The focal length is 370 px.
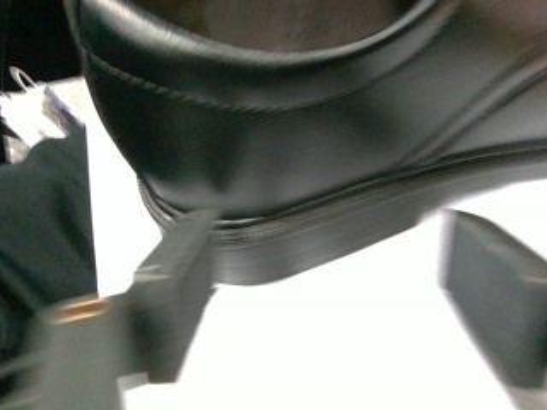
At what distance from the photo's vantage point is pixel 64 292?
0.267 metres

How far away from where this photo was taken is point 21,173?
303 millimetres

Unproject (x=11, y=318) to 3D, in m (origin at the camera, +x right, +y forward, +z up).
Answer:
(-0.161, 0.235, -0.070)

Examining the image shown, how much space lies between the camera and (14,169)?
0.305m

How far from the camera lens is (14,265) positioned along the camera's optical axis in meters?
0.265

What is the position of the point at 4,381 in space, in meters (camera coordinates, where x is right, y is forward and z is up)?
(-0.147, 0.209, -0.097)

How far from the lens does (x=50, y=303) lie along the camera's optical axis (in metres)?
0.259

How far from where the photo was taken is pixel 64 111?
1013 mm

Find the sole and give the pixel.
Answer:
(342, 234)

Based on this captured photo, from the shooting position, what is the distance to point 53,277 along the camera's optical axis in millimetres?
269

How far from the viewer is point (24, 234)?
277 mm
